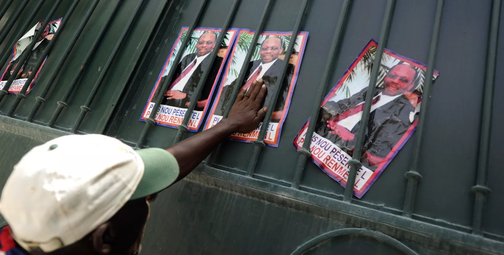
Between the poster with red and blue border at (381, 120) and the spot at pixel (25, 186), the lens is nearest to the spot at pixel (25, 186).
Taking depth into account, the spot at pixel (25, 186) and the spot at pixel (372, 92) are 84.5 cm apart.
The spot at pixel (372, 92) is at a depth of 104.5 cm.
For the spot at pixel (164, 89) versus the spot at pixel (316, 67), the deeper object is the spot at pixel (164, 89).
